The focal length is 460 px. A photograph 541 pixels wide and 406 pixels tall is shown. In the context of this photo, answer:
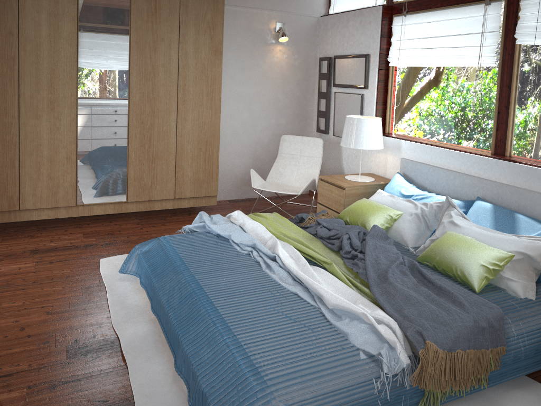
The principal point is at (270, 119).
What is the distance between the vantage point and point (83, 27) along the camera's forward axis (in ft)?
13.0

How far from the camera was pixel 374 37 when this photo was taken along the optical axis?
466 cm

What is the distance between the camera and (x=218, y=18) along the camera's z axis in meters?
4.46

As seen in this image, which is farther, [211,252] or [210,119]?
[210,119]

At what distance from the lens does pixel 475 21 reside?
12.1ft

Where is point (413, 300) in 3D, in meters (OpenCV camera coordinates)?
(0.66, 0.83, 2.11)

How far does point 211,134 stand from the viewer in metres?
4.55

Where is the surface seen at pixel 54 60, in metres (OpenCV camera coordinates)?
(-1.82, -0.50, 3.88)

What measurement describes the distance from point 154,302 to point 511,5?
3188 millimetres

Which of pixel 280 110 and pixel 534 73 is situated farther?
pixel 280 110

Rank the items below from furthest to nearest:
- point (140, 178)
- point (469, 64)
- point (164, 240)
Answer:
point (140, 178), point (469, 64), point (164, 240)

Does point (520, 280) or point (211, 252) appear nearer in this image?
point (520, 280)

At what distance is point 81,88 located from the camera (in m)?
4.00

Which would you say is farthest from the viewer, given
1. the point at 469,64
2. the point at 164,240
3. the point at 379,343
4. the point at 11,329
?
the point at 469,64

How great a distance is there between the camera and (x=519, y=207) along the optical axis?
318 centimetres

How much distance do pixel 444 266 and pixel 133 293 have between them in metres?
1.93

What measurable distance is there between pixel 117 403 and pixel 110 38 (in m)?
2.94

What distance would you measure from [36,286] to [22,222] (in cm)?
145

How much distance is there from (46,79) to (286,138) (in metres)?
2.49

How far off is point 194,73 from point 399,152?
208cm

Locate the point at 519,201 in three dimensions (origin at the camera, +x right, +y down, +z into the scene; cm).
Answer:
(171, 57, 318)

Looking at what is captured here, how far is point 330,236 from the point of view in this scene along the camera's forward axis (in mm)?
3022

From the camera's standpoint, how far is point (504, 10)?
346cm
